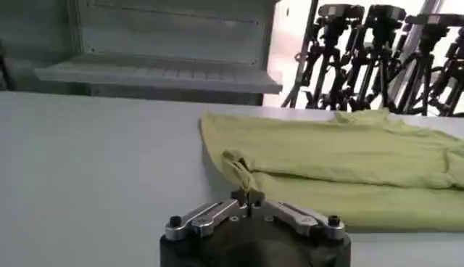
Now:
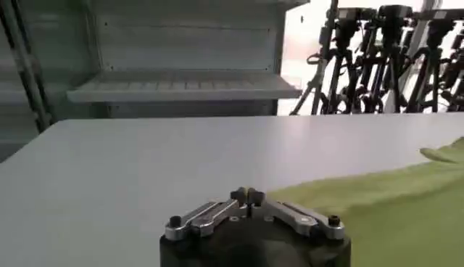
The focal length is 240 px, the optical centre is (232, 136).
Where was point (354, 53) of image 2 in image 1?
[342, 53]
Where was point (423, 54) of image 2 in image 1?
[414, 60]
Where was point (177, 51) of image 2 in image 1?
[161, 38]
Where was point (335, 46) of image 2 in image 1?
[323, 44]
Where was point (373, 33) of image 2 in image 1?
[360, 32]
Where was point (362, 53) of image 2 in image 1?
[348, 52]
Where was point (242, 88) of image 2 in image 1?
[221, 80]
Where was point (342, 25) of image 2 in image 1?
[331, 22]
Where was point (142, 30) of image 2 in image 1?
[125, 14]
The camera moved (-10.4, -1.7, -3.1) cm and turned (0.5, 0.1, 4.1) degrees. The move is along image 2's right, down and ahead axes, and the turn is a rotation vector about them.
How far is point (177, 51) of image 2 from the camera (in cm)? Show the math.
Match in image 1: (161, 38)
Lens distortion: small
Corrected for the turn = (161, 38) rotated by (-0.5, -0.1, -4.1) degrees = (154, 46)
Disparity in x = 154 - 177 = -23 px
Pixels from centre = 154 - 232 = -78 px
Depth = (focal length * move right - pixels from centre * move ahead) / disparity = (240 * (-10.4) - (-78) * (-3.1)) / (-23) = (-2496 - 241.8) / (-23) = -2737.8 / (-23) = 119.0 cm
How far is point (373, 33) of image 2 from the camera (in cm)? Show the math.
Match in image 1: (360, 32)
Lens distortion: small
Corrected for the turn = (360, 32) rotated by (-0.5, -0.1, -4.1) degrees = (351, 26)
Disparity in x = 351 - 373 = -22 px
Pixels from centre = 351 - 232 = 119 px
Depth = (focal length * move right - pixels from centre * move ahead) / disparity = (240 * (-10.4) - 119 * (-3.1)) / (-22) = (-2496 - (-368.9)) / (-22) = -2127.1 / (-22) = 96.7 cm
